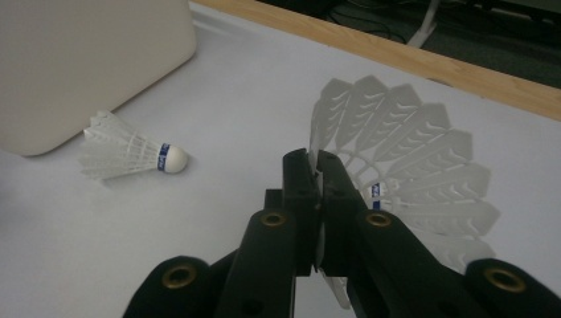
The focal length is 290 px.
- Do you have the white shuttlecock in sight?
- Yes.
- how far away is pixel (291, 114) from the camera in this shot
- 31.9 cm.
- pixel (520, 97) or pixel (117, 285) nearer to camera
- Pixel (117, 285).
